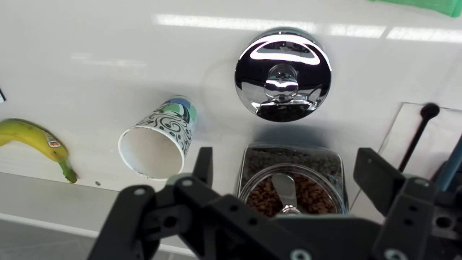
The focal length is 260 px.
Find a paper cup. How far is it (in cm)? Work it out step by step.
Location: (154, 142)
Endpoints: (130, 167), (196, 120)
Apparent size = √((196 - 130)² + (167 - 120)²) = 81 px
Physical size ≈ 11.5 cm
Depth = focal length × physical size / apparent size = 260 × 11.5 / 81 = 36.9 cm
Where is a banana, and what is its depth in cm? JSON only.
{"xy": [18, 130], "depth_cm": 50.0}
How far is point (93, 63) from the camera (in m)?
0.416
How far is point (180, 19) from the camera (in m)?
0.353
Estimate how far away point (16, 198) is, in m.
0.579
